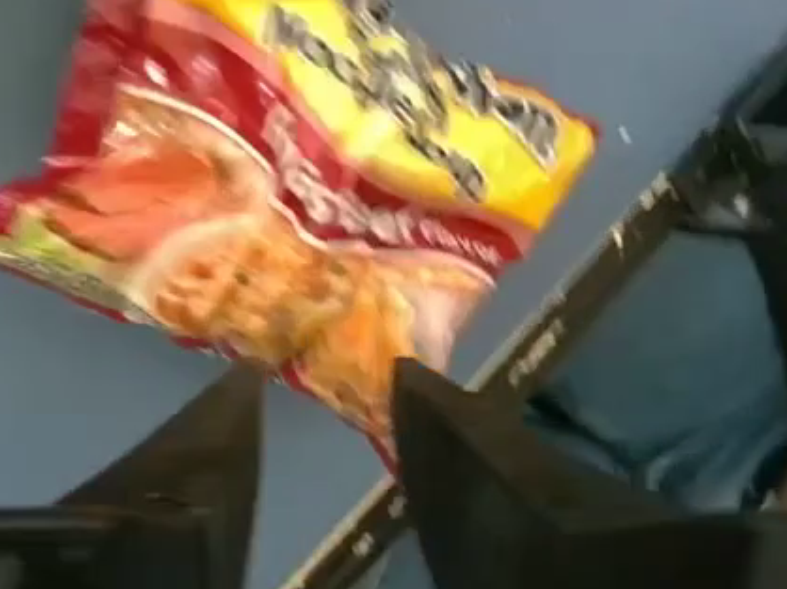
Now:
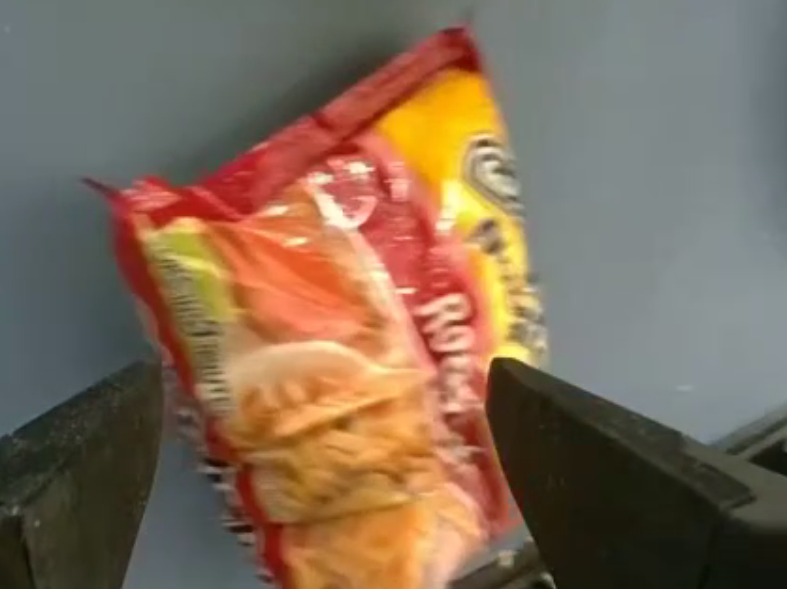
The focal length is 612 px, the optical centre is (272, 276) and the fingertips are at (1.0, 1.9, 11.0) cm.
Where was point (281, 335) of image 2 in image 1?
[143, 249]
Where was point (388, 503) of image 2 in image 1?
[327, 313]
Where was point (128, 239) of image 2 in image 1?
out of view
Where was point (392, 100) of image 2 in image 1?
out of view
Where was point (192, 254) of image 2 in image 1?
[37, 239]
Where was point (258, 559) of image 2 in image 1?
[295, 391]
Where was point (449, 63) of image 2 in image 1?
out of view
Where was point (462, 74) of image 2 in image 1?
out of view
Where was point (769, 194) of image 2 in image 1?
out of view
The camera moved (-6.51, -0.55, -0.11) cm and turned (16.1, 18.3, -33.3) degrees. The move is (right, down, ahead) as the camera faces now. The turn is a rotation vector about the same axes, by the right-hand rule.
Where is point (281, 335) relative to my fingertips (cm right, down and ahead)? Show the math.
In image 1: (143, 249)
Lens distortion: small
With the camera's turn undone = (143, 249) rotated by (-16.1, -18.3, 33.3) degrees = (-85, 284)
Disparity in x = -85 - 281 = -366 px
Pixels from centre = -85 - 272 = -357 px
Depth = (focal length * move right - pixels from centre * move ahead) / disparity = (612 * (-6.51) - (-357) * (-0.11)) / (-366) = (-3984.12 - 39.27) / (-366) = -4023.39 / (-366) = 11.0 cm
Right of the camera = (x - centre x) * depth / focal length = (281 - 272) * 11.0 / 612 = 0.2 cm
Down from the camera = (y - centre y) * depth / focal length = (335 - 276) * 11.0 / 612 = 1.1 cm
From the fingertips = (right, down, depth) - fingertips = (0.2, 1.1, 11.0) - (1.0, 1.9, 11.0) = (-0.8, -0.8, 0.0) cm
Between the fingers? yes
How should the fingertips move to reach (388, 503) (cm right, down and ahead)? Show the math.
In image 1: (327, 313)
Lens distortion: small
With the camera's turn undone = (327, 313) rotated by (-16.1, -18.3, 33.3) degrees = (51, 456)
Disparity in x = 51 - 388 = -337 px
Pixels from centre = 51 - 272 = -221 px
Depth = (focal length * move right - pixels from centre * move ahead) / disparity = (612 * (-6.51) - (-221) * (-0.11)) / (-337) = (-3984.12 - 24.31) / (-337) = -4008.43 / (-337) = 11.9 cm
Right of the camera = (x - centre x) * depth / focal length = (388 - 272) * 11.9 / 612 = 2.3 cm
Down from the camera = (y - centre y) * depth / focal length = (503 - 276) * 11.9 / 612 = 4.4 cm
From the fingertips = (right, down, depth) - fingertips = (2.3, 4.4, 11.9) - (1.0, 1.9, 11.0) = (1.3, 2.5, 0.9) cm
Between the fingers? no
